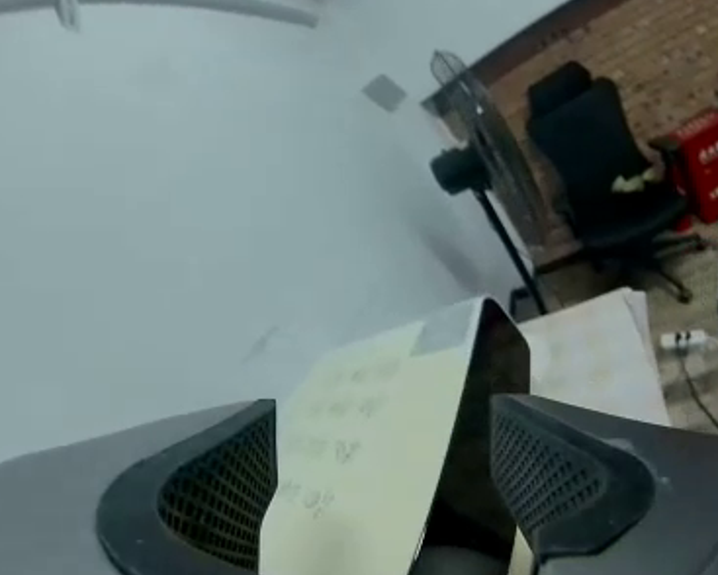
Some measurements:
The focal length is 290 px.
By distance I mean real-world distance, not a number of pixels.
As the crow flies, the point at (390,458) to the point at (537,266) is 208.5 cm.
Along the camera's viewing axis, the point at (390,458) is 15.1 cm out.
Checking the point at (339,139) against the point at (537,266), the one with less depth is the point at (339,139).
